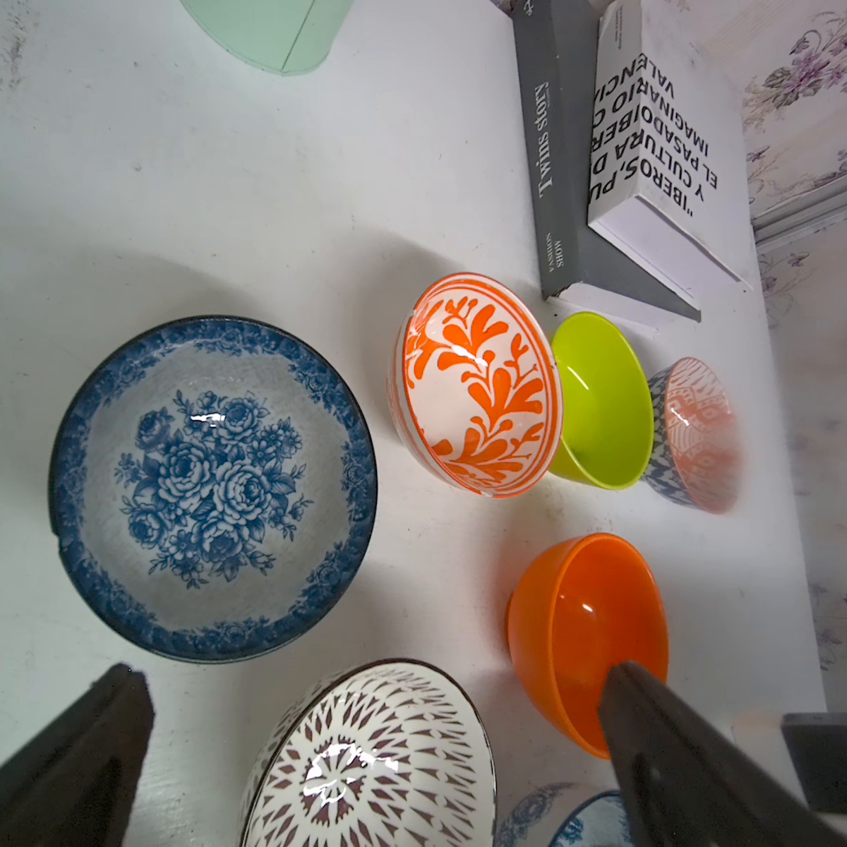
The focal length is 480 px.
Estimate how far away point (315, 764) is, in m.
0.217
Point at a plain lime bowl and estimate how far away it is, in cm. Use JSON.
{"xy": [606, 395], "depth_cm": 35.8}
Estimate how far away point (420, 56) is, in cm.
36.1
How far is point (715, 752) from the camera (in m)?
0.070
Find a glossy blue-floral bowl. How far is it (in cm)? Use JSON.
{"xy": [215, 471], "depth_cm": 21.8}
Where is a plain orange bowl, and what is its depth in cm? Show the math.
Location: (587, 613)
Endpoints: (536, 707), (644, 559)
Apparent size = sqrt((644 - 536)**2 + (707 - 559)**2) = 183 px
Real size ~ 11.0 cm
Depth = focal length * real size / apparent size = 480 * 11.0 / 183 = 28.9 cm
